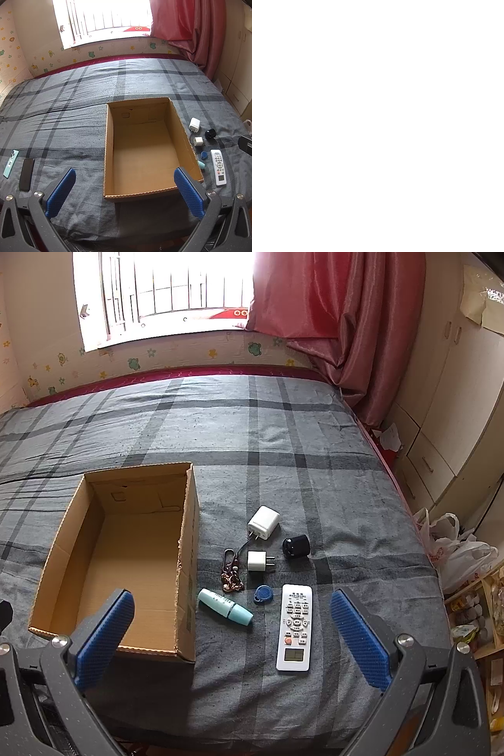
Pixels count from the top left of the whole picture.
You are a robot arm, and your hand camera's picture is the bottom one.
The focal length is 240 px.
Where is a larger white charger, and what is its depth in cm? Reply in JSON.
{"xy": [263, 522], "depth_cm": 42.9}
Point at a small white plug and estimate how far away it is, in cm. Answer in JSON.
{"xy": [260, 561], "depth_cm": 38.1}
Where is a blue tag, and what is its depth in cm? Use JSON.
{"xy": [261, 594], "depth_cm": 36.2}
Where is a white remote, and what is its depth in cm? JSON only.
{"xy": [294, 627], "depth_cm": 31.6}
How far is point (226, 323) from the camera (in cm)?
98.5
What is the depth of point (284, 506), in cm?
47.5
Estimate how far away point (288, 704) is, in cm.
25.4
